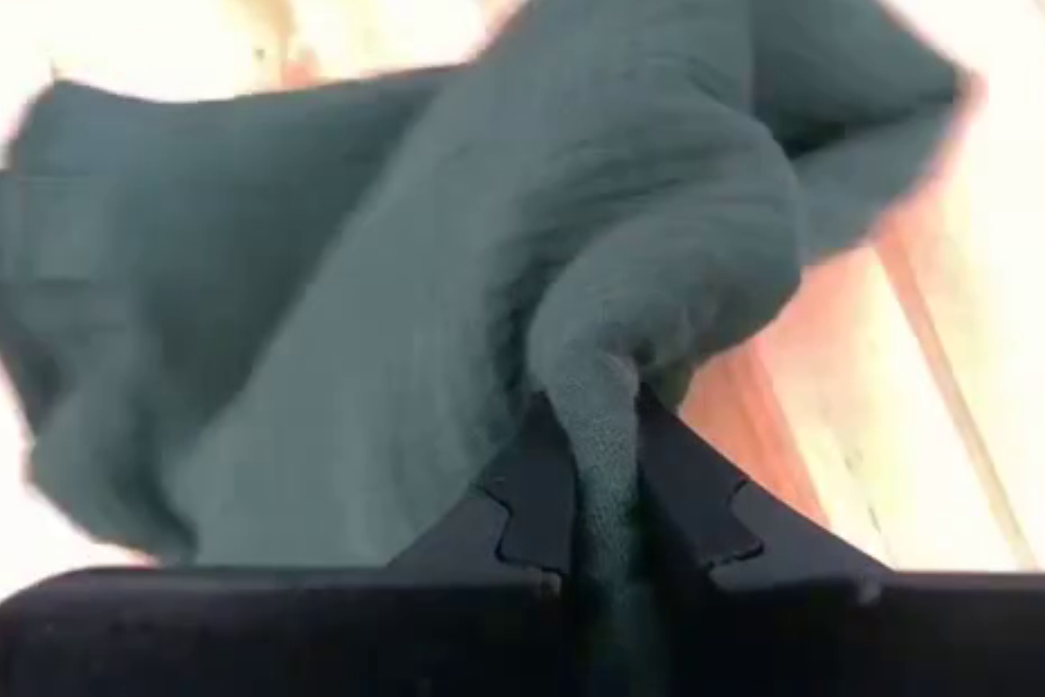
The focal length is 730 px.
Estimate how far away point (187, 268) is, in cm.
25.5
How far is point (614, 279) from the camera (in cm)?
10.9
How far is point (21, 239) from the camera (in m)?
0.269
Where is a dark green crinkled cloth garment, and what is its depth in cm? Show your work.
Pixel: (284, 279)
Edges: (39, 485), (920, 176)
Span in the image = sqrt((920 - 39)**2 + (485 - 176)**2) = 934 px
True span ~ 30.9 cm
Depth = focal length * true span / span in the image = 730 * 30.9 / 934 = 24.2 cm
